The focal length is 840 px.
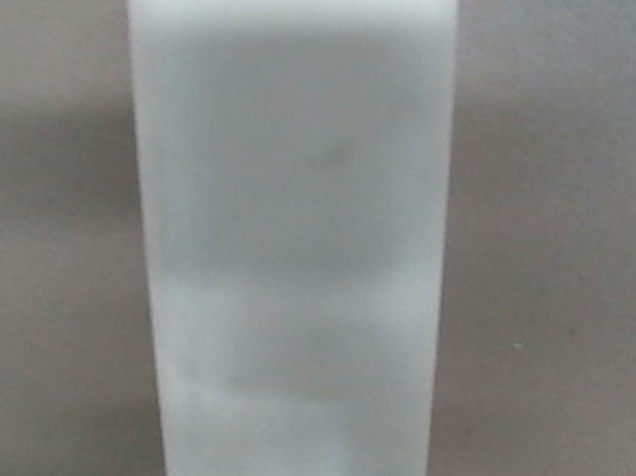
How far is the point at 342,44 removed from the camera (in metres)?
0.100

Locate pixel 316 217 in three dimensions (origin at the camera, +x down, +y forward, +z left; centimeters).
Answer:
(-0.3, 10.8, 0.0)

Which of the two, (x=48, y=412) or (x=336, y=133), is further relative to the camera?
(x=48, y=412)

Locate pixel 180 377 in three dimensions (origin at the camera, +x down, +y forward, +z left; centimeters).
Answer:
(2.0, 11.9, 1.9)

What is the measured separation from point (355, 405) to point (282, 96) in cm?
4.4

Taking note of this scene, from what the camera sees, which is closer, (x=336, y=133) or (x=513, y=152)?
(x=336, y=133)

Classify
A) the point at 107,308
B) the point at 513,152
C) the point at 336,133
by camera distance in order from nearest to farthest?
the point at 336,133, the point at 513,152, the point at 107,308

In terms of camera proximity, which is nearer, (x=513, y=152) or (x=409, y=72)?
(x=409, y=72)

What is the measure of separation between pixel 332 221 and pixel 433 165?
17 mm

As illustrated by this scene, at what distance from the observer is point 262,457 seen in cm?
11.8

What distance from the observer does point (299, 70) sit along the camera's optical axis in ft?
0.330

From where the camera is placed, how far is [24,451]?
0.240 meters

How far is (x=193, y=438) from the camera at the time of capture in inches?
4.76

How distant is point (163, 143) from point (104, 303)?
12.8 centimetres

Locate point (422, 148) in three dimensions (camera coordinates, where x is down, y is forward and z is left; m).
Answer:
(-0.012, 0.111, -0.014)

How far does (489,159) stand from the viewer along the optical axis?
0.207 meters

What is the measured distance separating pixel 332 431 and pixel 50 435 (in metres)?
0.146

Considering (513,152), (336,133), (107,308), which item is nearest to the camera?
(336,133)

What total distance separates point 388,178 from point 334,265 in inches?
0.53

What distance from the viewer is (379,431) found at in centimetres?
12.0

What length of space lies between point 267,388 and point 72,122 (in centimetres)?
12.5

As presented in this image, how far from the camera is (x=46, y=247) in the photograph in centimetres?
22.4

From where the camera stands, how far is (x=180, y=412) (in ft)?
0.398
